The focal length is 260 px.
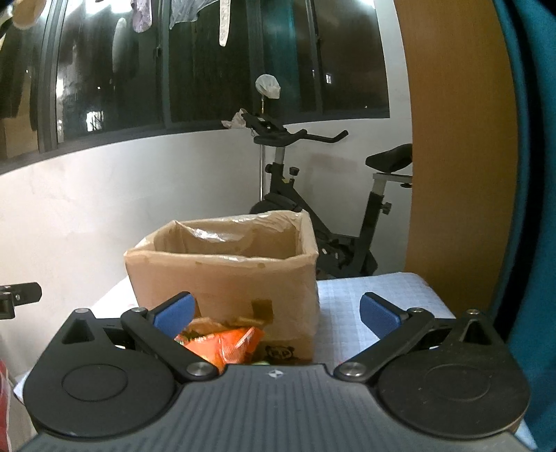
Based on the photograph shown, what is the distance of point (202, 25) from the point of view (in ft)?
4.534

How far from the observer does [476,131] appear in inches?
19.26

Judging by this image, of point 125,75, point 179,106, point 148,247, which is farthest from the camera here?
point 179,106

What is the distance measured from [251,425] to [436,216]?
74.9 centimetres

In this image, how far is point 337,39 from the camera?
1253mm

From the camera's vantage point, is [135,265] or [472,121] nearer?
[135,265]

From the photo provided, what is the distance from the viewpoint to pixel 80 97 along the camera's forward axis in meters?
0.974

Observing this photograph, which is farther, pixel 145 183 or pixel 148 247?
pixel 145 183

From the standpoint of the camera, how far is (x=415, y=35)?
0.485 metres

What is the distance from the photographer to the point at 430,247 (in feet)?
2.178

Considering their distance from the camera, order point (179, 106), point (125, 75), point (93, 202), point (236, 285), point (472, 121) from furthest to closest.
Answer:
point (179, 106), point (125, 75), point (93, 202), point (472, 121), point (236, 285)

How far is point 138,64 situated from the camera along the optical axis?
117.1cm

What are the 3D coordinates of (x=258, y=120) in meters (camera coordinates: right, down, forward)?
(-0.096, -0.613, 1.344)

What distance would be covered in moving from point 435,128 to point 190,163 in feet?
4.106

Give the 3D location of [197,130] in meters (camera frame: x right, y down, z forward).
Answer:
(-0.491, -0.639, 1.496)

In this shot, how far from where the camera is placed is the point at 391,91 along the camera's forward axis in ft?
3.571

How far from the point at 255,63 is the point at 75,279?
188.9cm

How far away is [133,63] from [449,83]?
1.599m

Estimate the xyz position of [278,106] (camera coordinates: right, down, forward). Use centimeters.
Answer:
(1.7, -92.3, 175.5)

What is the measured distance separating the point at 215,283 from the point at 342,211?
1.258m

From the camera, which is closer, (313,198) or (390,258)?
(390,258)

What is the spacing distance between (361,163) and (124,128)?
134.6 cm

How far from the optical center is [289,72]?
1.666 m
